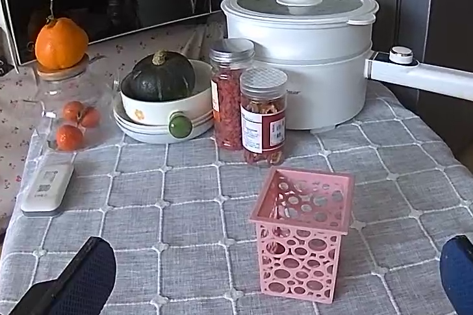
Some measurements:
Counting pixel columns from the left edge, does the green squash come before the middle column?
Yes.
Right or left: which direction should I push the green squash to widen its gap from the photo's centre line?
Left.
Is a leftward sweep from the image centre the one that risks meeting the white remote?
Yes.
